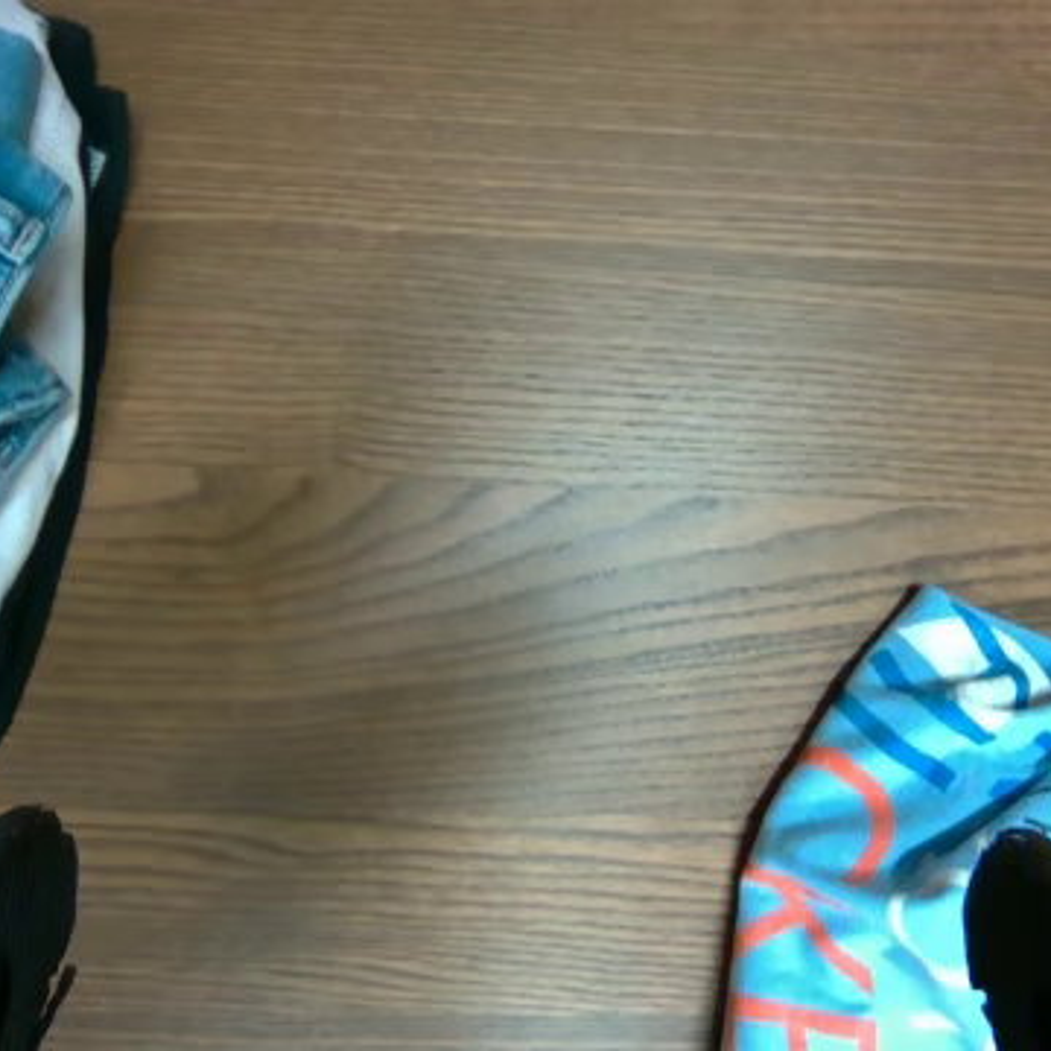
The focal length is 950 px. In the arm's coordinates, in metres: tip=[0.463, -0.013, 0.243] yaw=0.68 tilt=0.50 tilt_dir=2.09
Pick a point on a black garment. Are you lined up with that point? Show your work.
Black garment: at (4, 667)
Where the gripper would land: (464, 642)
Offset right in the image ≈ -0.154 m
Offset up in the image ≈ -0.008 m
Image right, in the arm's axes = (cos(yaw), sin(yaw)) = (cos(0.68), sin(0.68)) = (0.778, 0.629)
Image up, in the arm's axes = (-sin(yaw), cos(yaw)) = (-0.629, 0.778)
Move = offset right × image right + offset up × image up = -0.154 × (0.778, 0.629) + (-0.008) × (-0.629, 0.778) = (-0.115, -0.103) m
Target = tip + move = (0.463, -0.013) + (-0.115, -0.103) = (0.348, -0.116) m
Distance to move = √((-0.115)² + (-0.103)²) = 0.154 m
Lined up (within 0.02 m)? 0.154 ≥ 0.02, so no
